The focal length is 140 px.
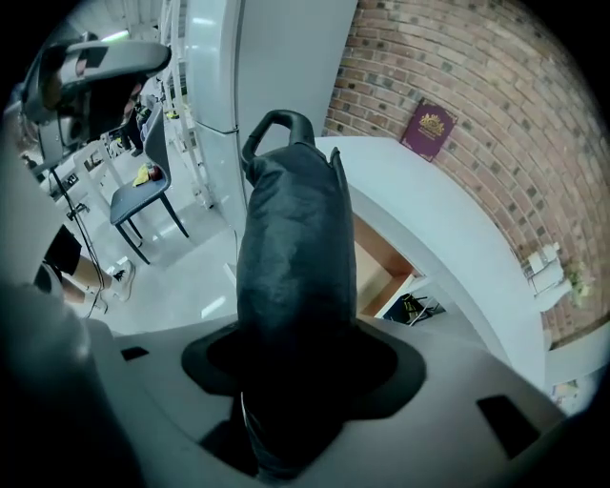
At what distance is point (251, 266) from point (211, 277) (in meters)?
0.908

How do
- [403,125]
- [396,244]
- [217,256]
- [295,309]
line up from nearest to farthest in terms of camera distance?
[295,309]
[396,244]
[403,125]
[217,256]

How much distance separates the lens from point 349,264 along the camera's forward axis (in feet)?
0.263

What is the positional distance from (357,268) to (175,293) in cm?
102.0

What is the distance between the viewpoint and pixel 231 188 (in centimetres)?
63.9

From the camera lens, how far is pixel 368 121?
1.784 ft

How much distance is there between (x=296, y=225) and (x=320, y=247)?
0.057 feet

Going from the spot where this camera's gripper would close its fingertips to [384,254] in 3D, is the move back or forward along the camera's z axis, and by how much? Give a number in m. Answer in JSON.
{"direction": "forward", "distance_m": 0.212}

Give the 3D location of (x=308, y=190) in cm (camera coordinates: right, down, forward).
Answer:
(0.3, -3.1, 8.1)

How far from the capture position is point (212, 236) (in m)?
0.921

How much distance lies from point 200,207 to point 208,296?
0.746 m

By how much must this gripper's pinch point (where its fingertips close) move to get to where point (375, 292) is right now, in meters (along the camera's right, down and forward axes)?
(0.205, 0.085, 0.256)

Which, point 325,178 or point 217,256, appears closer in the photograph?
point 325,178

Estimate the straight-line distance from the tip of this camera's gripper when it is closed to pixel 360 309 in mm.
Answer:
324

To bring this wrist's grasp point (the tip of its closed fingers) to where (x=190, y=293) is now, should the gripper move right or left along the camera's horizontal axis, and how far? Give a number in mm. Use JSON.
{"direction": "left", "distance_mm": 676}

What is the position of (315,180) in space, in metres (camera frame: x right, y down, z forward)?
(0.007, -0.038, 0.085)

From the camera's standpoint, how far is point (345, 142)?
28.8 centimetres

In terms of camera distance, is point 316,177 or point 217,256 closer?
point 316,177

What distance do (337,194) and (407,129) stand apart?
0.688m

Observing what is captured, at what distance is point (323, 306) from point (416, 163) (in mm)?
548

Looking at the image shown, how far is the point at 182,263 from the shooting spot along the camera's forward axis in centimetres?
78.9

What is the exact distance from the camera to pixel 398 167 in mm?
291

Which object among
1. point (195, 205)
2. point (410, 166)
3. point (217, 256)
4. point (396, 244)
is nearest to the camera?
point (396, 244)

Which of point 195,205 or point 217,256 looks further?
point 195,205

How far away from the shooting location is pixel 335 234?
7.9 centimetres

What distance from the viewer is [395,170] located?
272 mm

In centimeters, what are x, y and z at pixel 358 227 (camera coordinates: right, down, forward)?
(13.3, -3.6, 33.2)
